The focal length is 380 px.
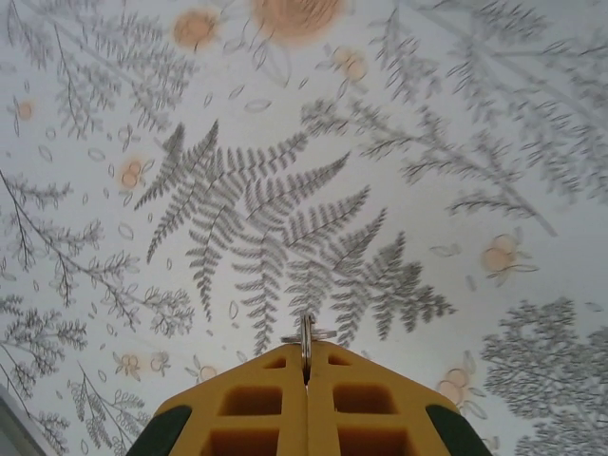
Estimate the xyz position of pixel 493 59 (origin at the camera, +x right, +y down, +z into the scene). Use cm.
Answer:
(8.3, -7.4, 16.4)

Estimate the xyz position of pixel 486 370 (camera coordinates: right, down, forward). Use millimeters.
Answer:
(77, 60, 157)

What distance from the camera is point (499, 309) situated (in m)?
0.157

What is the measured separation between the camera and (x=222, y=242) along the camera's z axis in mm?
182

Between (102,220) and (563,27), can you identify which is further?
(102,220)

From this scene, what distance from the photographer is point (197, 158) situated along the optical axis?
18.7 cm

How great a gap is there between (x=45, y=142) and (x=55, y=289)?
0.081 metres

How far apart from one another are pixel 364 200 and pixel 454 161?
43 millimetres

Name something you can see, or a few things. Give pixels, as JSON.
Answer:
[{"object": "key", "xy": [306, 334]}]

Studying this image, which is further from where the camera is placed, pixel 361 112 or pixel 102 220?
pixel 102 220

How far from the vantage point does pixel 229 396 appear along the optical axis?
0.070 m

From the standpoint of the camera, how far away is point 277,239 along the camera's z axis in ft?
0.581

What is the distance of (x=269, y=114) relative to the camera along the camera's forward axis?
18.2 cm

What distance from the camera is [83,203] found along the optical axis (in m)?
0.198

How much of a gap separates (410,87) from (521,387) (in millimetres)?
137

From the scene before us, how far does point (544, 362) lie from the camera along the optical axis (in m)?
0.153

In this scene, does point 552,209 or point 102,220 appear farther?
point 102,220

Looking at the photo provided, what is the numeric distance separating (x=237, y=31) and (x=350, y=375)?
0.579ft
